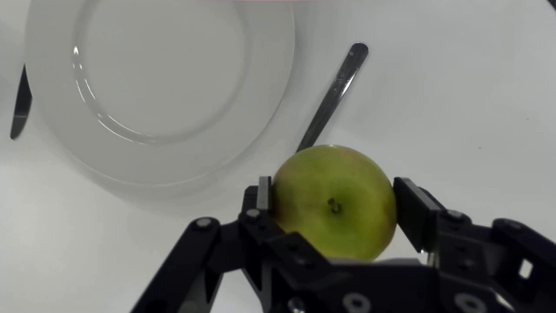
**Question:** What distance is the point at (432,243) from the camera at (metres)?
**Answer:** approx. 0.123 metres

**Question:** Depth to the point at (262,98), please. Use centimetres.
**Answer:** approx. 25.8 centimetres

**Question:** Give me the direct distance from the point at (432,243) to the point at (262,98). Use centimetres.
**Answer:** approx. 17.7 centimetres

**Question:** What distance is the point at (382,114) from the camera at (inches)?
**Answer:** approx. 10.4 inches

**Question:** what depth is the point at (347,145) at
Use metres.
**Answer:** approx. 0.268 metres

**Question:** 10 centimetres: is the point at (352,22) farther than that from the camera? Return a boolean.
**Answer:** true

